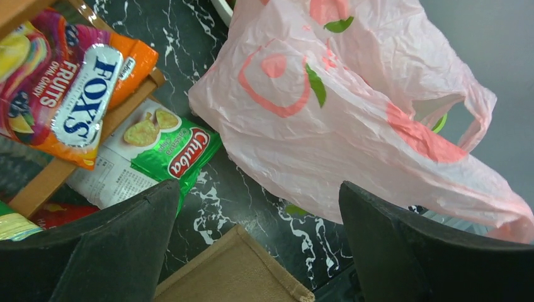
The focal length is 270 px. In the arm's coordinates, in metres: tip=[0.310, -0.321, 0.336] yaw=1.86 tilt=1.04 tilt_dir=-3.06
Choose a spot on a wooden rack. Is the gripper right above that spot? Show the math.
Wooden rack: at (32, 197)
Going straight down, the gripper lands at: (195, 187)
Offset right in the picture ≈ -0.163 m
Offset up in the picture ≈ -0.011 m
Picture right, in the arm's axes = (cos(yaw), sin(yaw)) = (cos(1.86), sin(1.86)) = (-0.285, 0.958)
Picture up, in the arm's axes = (-sin(yaw), cos(yaw)) = (-0.958, -0.285)
Move = offset right · picture right + offset up · picture up = -0.163 · (-0.285, 0.958) + (-0.011) · (-0.958, -0.285) = (0.057, -0.153) m
New position = tip + move = (0.310, -0.321) + (0.057, -0.153) = (0.367, -0.474) m
Length of the move = √(0.057² + (-0.153)²) = 0.163 m
Lined up (within 0.02 m)? 0.163 ≥ 0.02, so no
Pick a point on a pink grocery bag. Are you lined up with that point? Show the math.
Pink grocery bag: at (332, 80)
Going straight down, the gripper lands at: (195, 187)
Offset right in the picture ≈ 0.081 m
Offset up in the picture ≈ 0.090 m
Picture right, in the arm's axes = (cos(yaw), sin(yaw)) = (cos(1.86), sin(1.86)) = (-0.285, 0.958)
Picture up, in the arm's axes = (-sin(yaw), cos(yaw)) = (-0.958, -0.285)
Move = offset right · picture right + offset up · picture up = 0.081 · (-0.285, 0.958) + 0.090 · (-0.958, -0.285) = (-0.109, 0.052) m
New position = tip + move = (0.310, -0.321) + (-0.109, 0.052) = (0.201, -0.269) m
Length of the move = √((-0.109)² + 0.052²) = 0.121 m
Lined up (within 0.02 m)? 0.121 ≥ 0.02, so no
